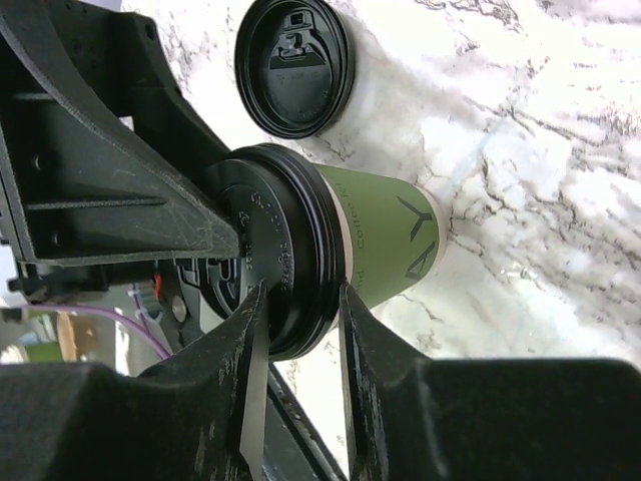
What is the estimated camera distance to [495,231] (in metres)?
0.206

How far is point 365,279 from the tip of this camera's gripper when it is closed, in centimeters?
2.4

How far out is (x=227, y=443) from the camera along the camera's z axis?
70 millimetres

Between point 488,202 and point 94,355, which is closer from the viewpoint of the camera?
point 488,202

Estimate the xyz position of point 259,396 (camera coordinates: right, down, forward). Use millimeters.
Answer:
(-17, 40, 103)

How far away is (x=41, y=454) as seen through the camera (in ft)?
0.099

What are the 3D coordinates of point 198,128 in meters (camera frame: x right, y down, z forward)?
(-0.064, -0.059, 0.203)

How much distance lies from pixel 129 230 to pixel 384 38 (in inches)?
7.33

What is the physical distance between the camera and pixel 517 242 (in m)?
0.199

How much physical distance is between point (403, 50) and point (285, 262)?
0.547 feet

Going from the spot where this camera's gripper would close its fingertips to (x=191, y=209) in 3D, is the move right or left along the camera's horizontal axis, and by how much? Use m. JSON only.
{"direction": "left", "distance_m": 0.045}

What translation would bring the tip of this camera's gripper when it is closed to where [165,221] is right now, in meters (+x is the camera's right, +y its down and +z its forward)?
(-0.056, -0.028, 0.006)

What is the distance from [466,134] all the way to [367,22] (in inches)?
4.01

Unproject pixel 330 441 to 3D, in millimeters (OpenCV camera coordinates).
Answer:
(5, 160, 315)

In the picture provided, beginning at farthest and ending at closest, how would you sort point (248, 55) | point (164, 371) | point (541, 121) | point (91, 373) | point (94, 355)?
point (94, 355) → point (248, 55) → point (541, 121) → point (164, 371) → point (91, 373)

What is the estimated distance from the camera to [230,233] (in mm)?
152

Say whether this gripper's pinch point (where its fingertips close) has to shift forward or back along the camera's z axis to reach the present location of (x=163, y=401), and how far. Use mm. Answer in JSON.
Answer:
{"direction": "back", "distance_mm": 105}

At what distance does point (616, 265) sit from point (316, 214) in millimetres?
137

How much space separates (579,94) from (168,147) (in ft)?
0.657

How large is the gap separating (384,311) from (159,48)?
20.3cm

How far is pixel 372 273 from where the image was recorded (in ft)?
0.520

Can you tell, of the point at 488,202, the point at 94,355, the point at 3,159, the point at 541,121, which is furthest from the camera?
the point at 94,355

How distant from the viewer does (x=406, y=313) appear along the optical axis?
0.251 metres

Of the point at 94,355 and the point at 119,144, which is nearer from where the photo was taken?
the point at 119,144

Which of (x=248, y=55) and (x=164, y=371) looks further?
(x=248, y=55)

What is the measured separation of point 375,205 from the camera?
0.552 ft

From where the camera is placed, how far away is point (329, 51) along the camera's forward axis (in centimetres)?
25.3
